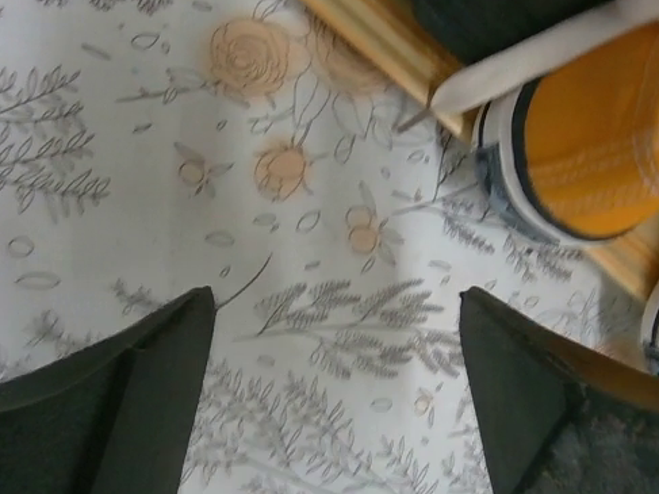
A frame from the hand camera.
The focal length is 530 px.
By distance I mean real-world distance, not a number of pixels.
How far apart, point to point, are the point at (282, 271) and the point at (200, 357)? Close to 2.0in.
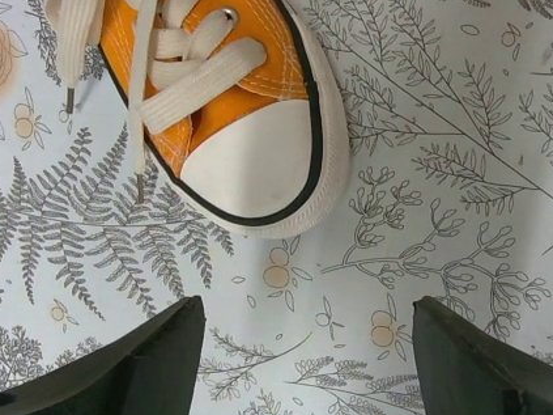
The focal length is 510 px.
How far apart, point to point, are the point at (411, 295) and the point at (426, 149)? Close to 2.6in.
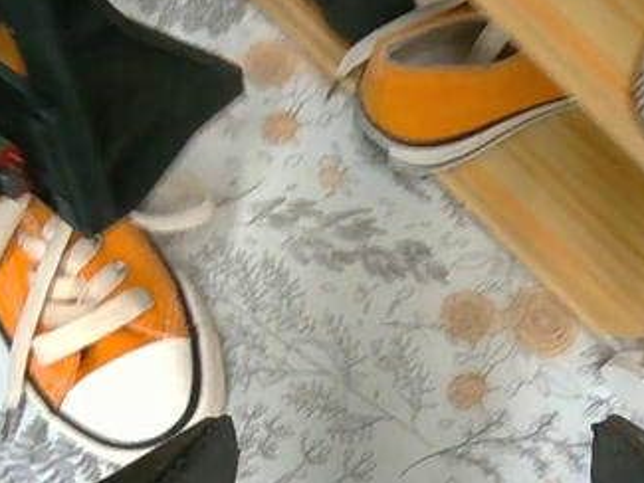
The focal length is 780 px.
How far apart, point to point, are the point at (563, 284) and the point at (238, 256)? Close to 6.6in.
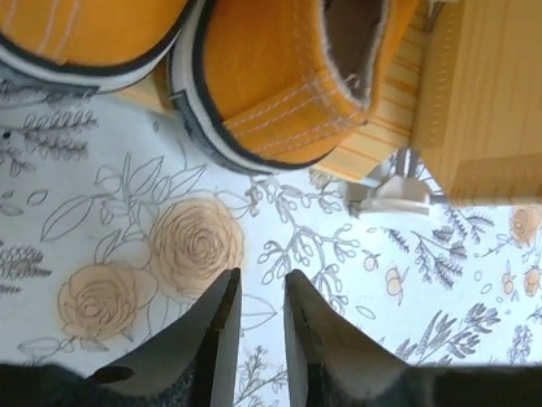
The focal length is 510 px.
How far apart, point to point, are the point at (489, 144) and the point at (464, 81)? Close to 1.3in.
